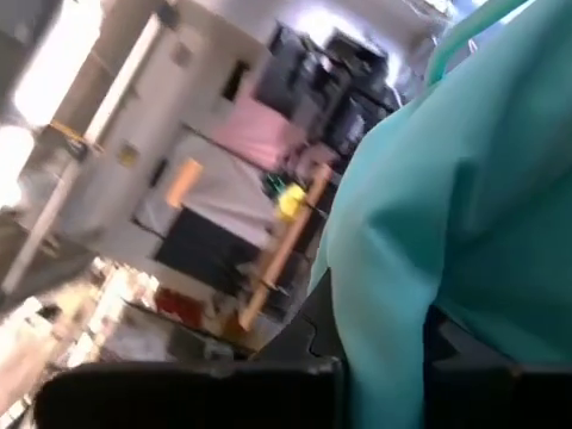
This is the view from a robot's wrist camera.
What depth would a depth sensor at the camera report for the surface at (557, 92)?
Around 7.5 cm.
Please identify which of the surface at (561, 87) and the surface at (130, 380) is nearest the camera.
The surface at (130, 380).
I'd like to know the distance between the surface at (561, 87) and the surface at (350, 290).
Around 6.2 cm.
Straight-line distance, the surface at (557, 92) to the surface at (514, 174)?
Around 1.9 cm.
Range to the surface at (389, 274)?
Around 6.7 cm.
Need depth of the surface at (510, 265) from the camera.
Around 8.3 cm.
